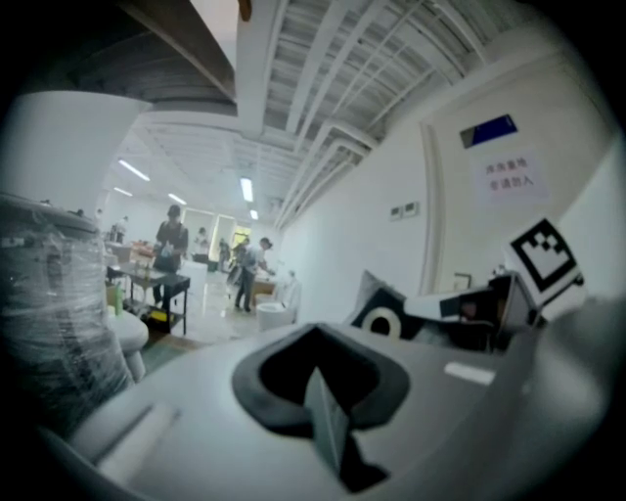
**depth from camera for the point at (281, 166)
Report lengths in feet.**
7.7 ft.

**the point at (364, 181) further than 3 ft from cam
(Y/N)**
Y.

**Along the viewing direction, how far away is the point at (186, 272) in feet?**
10.7 ft.

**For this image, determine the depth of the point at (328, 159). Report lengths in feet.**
5.0 ft.

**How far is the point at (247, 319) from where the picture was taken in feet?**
8.5 ft.

